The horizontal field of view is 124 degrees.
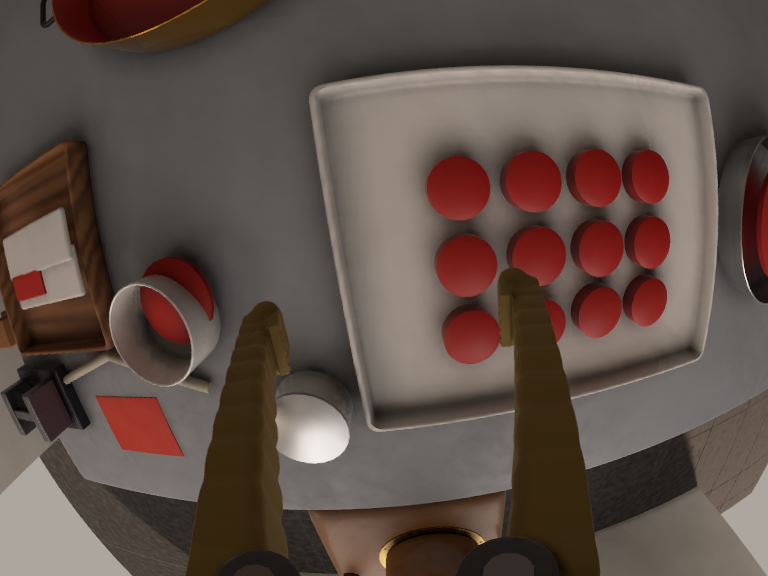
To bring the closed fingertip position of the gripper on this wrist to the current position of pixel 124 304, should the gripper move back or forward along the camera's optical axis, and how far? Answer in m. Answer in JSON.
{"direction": "forward", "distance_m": 0.129}

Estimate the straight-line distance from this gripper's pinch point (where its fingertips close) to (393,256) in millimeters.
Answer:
159

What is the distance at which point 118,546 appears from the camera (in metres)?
1.793

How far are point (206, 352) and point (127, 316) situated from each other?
4.92 inches

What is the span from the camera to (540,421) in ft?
0.282

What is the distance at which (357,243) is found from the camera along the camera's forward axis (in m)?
0.381

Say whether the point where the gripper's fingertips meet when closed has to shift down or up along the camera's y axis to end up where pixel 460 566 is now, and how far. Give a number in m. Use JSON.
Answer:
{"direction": "down", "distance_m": 0.032}

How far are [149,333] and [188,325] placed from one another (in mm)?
143

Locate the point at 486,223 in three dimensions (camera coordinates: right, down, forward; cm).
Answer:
(11.2, -7.0, 37.2)

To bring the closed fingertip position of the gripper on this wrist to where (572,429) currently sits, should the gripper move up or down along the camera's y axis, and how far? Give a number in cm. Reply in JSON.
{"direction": "down", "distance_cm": 2.1}

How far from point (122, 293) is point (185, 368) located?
0.125 metres

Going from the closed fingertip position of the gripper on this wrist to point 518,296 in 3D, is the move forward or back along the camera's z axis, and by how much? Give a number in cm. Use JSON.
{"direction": "back", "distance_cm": 4.5}

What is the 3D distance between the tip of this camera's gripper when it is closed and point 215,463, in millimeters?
160

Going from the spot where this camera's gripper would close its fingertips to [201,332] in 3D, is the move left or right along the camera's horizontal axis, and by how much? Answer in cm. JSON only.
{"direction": "left", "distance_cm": 21.0}

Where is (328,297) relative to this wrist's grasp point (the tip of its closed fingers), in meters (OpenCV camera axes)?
(-0.068, -0.006, 0.171)

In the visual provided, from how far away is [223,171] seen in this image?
36.6cm

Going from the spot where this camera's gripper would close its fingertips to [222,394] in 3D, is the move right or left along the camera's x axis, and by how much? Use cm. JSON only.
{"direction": "left", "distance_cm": 6.8}

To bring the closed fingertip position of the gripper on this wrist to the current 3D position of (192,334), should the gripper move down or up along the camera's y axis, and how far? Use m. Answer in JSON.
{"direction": "down", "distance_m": 0.034}

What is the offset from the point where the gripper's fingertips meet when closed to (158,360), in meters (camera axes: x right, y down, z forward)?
(-0.305, 0.080, 0.168)

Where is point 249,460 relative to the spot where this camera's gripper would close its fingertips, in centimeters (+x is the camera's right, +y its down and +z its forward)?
(-4.3, 3.3, -14.5)
